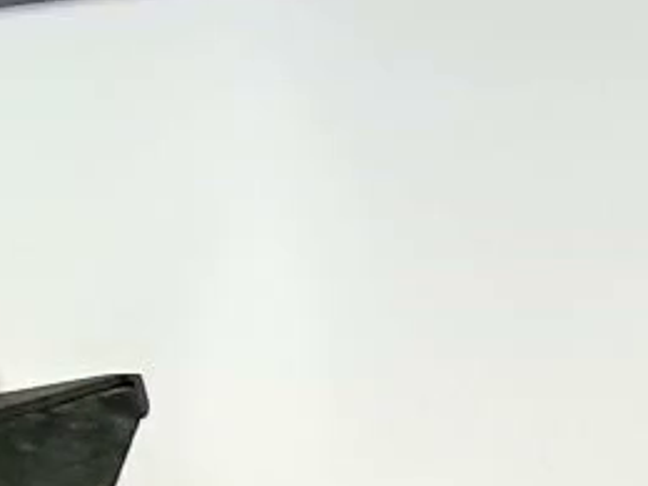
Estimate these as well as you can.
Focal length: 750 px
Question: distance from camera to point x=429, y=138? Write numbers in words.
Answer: thirty-one centimetres

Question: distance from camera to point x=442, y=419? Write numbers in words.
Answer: twenty centimetres

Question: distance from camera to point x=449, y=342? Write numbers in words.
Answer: twenty-two centimetres

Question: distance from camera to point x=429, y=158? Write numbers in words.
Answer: thirty centimetres

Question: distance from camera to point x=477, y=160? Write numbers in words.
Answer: twenty-nine centimetres

